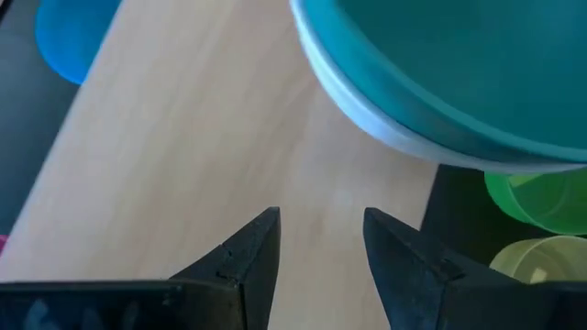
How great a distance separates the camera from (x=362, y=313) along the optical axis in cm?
14.6

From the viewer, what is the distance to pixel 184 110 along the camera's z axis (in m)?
0.153

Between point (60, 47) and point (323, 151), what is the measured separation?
0.921 feet

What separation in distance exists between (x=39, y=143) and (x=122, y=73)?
0.216 meters

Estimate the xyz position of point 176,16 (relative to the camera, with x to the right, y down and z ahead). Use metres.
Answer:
(-0.065, -0.082, 0.160)

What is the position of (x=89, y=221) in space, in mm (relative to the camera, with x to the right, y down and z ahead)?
(-100, 26, 143)

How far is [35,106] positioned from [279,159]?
0.979 feet

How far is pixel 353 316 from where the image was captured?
14.5 centimetres

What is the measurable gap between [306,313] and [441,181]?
0.751 ft

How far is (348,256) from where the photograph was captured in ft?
0.490

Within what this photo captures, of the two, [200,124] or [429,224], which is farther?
[429,224]

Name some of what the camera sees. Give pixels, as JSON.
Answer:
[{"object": "teal-green bowl", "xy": [459, 74]}]

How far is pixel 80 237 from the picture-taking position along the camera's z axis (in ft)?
0.463

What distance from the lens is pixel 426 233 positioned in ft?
0.994

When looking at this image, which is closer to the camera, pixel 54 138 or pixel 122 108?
pixel 122 108

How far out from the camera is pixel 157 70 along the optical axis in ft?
0.511

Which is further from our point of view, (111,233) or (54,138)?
(54,138)

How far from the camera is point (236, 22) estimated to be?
0.535 ft
